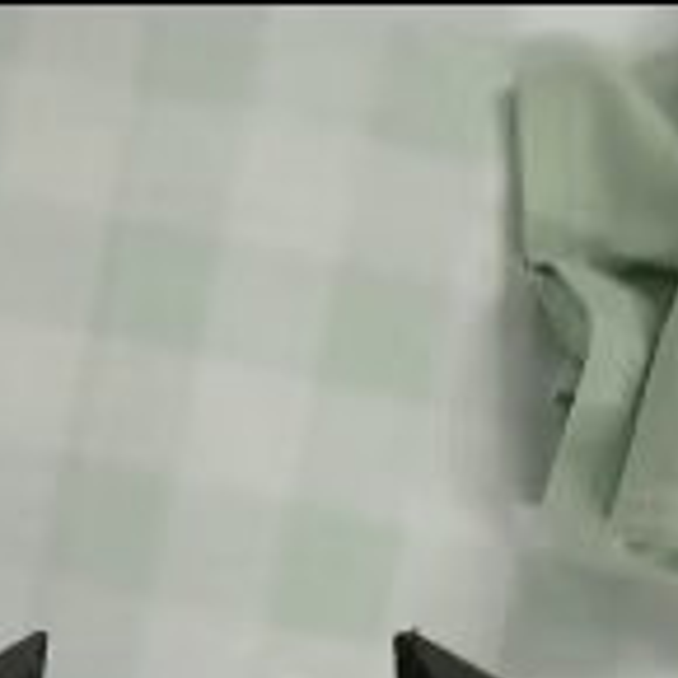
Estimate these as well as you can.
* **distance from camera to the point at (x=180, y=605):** 36 cm
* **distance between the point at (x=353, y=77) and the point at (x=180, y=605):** 19 cm
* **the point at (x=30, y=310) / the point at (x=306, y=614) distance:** 14 cm
